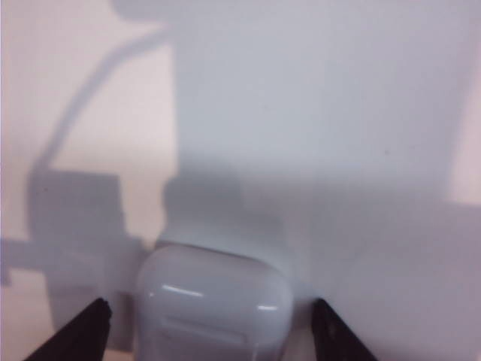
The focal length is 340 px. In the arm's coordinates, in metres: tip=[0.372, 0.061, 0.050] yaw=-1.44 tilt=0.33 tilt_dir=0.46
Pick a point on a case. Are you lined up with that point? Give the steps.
Case: pixel (214, 308)
Where the gripper would land: (212, 312)
Gap right in the image ~ 0.002 m
Gap up in the image ~ 0.006 m
Image right, in the arm's axes = (cos(yaw), sin(yaw)) = (cos(-1.44), sin(-1.44)) = (0.130, -0.991)
Image up, in the arm's axes = (-sin(yaw), cos(yaw)) = (0.991, 0.130)
Move = gap right * image right + gap up * image up = 0.002 * (0.130, -0.991) + 0.006 * (0.991, 0.130) = (0.006, -0.001) m
New position = tip + move = (0.372, 0.061) + (0.006, -0.001) = (0.378, 0.060) m
Distance to move = sqrt(0.006**2 + (-0.001)**2) = 0.006 m
Lined up (within 0.02 m)? 0.006 < 0.02, so yes
